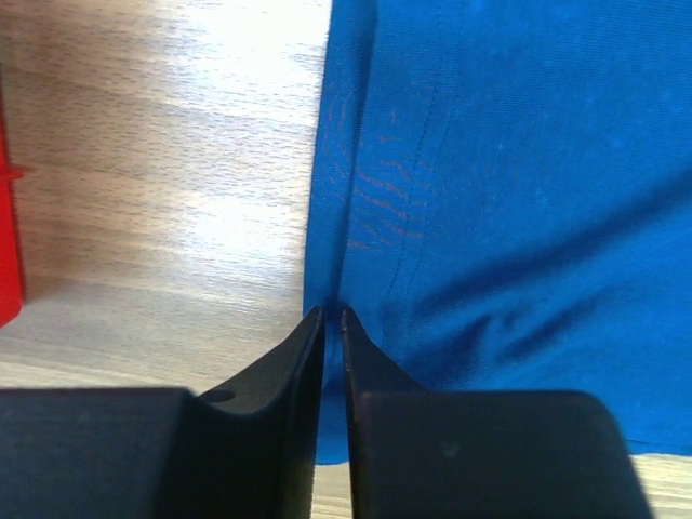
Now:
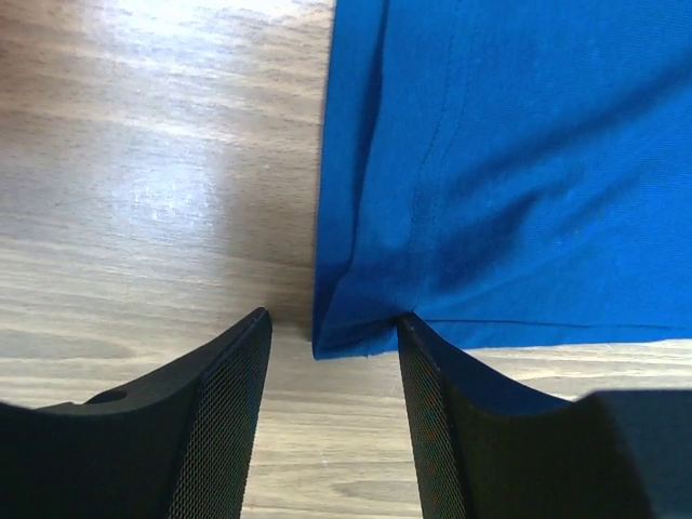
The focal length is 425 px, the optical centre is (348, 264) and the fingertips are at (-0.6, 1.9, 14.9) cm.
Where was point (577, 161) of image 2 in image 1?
[526, 295]
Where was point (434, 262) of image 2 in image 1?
[403, 369]
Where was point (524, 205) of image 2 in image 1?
[479, 329]
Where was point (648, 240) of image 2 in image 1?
[613, 362]
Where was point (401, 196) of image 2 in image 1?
[373, 313]
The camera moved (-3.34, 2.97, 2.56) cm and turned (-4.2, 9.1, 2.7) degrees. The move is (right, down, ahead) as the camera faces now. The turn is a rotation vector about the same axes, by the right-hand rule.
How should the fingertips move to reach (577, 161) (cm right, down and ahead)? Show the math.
Match in image 1: (526, 295)
Lens distortion: small
Without the rotation = (526, 295) rotated by (4.2, -9.1, -2.7) degrees = (451, 257)
Disparity in x = 451 − 577 = -126 px
Pixels from centre = 451 − 348 = 103 px
Depth = (focal length × move right − pixels from centre × move ahead) / disparity = (425 × (-3.34) − 103 × 2.56) / (-126) = (-1419.5 − 263.68) / (-126) = -1683.18 / (-126) = 13.4 cm
Right of the camera ≈ 7.4 cm
Down from the camera ≈ -3.3 cm
Offset = (right, down, depth) − fingertips = (7.4, -3.3, 13.4) − (-0.6, 1.9, 14.9) = (8.0, -5.2, -1.5) cm
Between the fingers? no
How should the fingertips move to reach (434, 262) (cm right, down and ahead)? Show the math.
Match in image 1: (403, 369)
Lens distortion: small
Without the rotation = (403, 369) rotated by (4.2, -9.1, -2.7) degrees = (339, 335)
Disparity in x = 339 − 434 = -95 px
Pixels from centre = 339 − 348 = -9 px
Depth = (focal length × move right − pixels from centre × move ahead) / disparity = (425 × (-3.34) − (-9) × 2.56) / (-95) = (-1419.5 − (-23.04)) / (-95) = -1396.46 / (-95) = 14.7 cm
Right of the camera = (x − centre x) × depth / focal length = (434 − 348) × 14.7 / 425 = 3.0 cm
Down from the camera = (y − centre y) × depth / focal length = (262 − 264) × 14.7 / 425 = -0.1 cm
Offset = (right, down, depth) − fingertips = (3.0, -0.1, 14.7) − (-0.6, 1.9, 14.9) = (3.6, -2.0, -0.2) cm
Between the fingers? maybe
